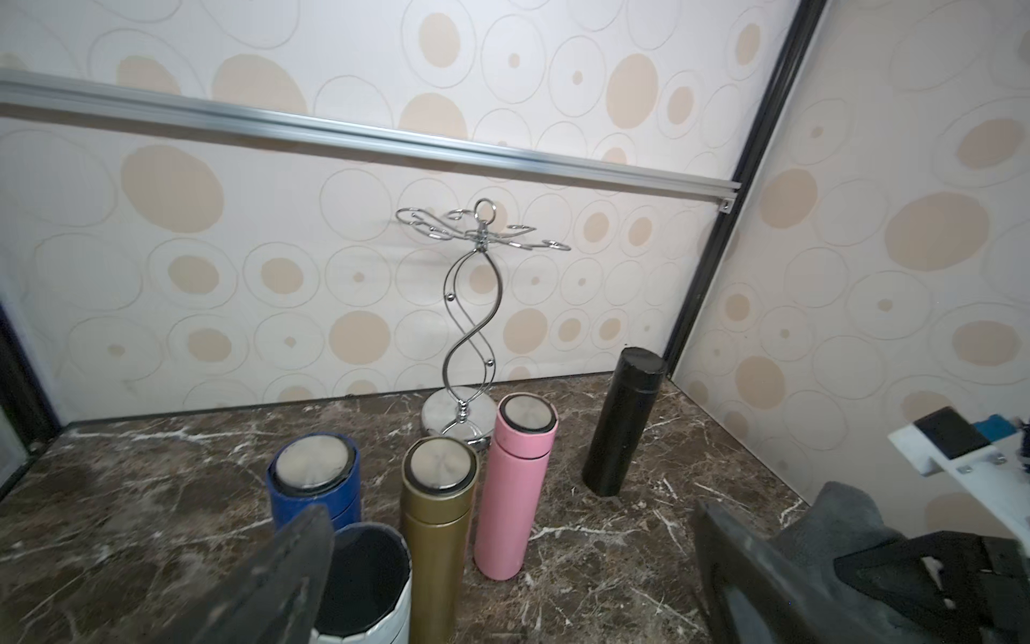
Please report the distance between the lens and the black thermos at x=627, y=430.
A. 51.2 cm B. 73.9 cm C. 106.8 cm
A. 51.2 cm

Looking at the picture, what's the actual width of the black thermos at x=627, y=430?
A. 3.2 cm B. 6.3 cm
B. 6.3 cm

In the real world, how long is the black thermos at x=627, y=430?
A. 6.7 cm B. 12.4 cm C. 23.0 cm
C. 23.0 cm

